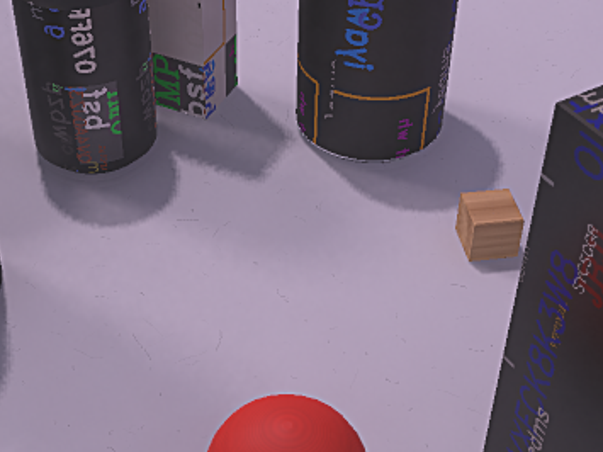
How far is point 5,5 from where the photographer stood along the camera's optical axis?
66.8 centimetres

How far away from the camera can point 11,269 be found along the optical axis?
50.2 cm

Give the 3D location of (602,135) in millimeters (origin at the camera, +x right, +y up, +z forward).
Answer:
(81, 24, 314)

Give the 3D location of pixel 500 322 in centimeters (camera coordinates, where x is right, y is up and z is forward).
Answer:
(8.3, -4.0, 48.6)

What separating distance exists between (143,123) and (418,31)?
136 millimetres

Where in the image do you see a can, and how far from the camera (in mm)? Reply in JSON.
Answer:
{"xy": [376, 24], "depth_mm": 508}

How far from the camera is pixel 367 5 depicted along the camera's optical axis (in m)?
0.50

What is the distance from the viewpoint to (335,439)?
373 mm

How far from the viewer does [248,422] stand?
0.38 meters

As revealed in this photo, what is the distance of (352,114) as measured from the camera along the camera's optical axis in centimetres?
54.2

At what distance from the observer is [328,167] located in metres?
0.56

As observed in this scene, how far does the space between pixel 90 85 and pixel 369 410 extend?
0.19m

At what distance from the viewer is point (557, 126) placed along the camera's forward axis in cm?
32.8
